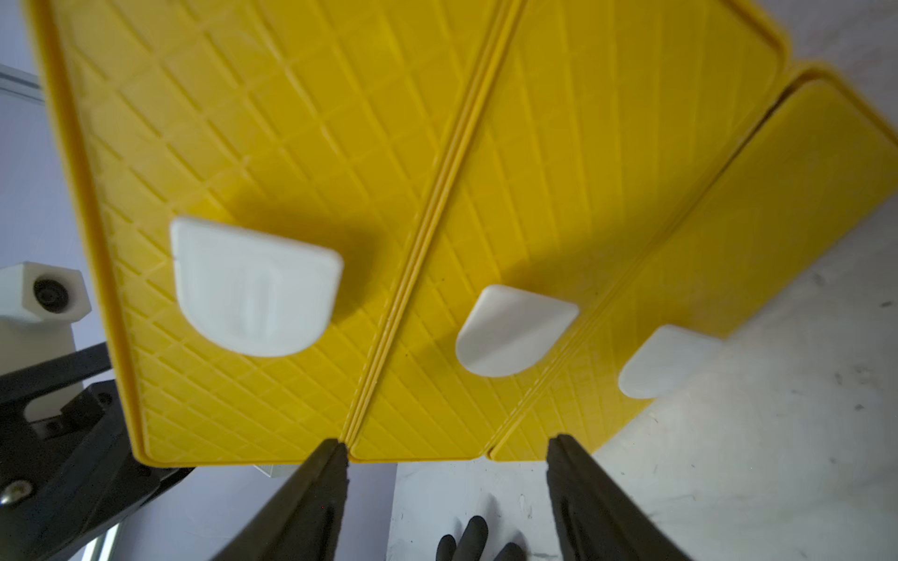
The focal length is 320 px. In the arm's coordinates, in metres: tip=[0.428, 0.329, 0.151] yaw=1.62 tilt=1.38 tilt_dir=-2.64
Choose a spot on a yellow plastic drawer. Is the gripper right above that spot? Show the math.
Yellow plastic drawer: pixel (812, 172)
Where the gripper would land: (722, 475)
Error right in the image ≈ 0.086 m
Error up in the image ≈ 0.066 m
Image right, in the arm's axes = (cos(yaw), sin(yaw)) = (cos(1.62), sin(1.62)) = (-0.049, 0.999)
Image up, in the arm's axes = (-sin(yaw), cos(yaw)) = (-0.999, -0.049)
Move = error right × image right + error up × image up = 0.086 × (-0.049, 0.999) + 0.066 × (-0.999, -0.049) = (-0.070, 0.083) m
Goal = tip + move = (0.428, 0.329) + (-0.070, 0.083) = (0.358, 0.412) m
Length of the move = √((-0.070)² + 0.083²) = 0.109 m
Lined up (within 0.02 m)? 0.109 ≥ 0.02, so no
